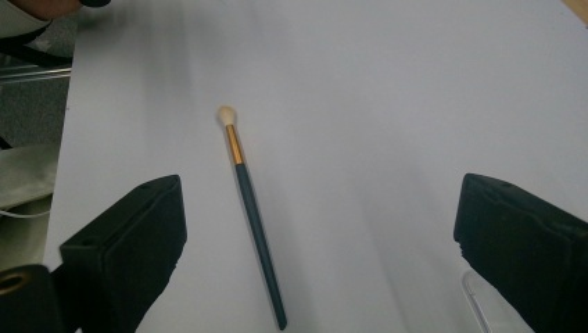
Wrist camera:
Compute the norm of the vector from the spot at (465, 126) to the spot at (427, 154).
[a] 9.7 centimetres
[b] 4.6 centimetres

[b] 4.6 centimetres

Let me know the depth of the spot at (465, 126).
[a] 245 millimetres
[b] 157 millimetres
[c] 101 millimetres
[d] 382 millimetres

[a] 245 millimetres

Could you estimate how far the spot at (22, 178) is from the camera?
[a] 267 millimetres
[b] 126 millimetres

[a] 267 millimetres

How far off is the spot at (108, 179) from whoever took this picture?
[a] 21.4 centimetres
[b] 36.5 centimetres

[a] 21.4 centimetres

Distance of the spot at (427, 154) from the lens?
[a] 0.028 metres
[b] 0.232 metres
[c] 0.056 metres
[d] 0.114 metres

[b] 0.232 metres

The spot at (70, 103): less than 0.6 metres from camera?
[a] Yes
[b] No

[a] Yes

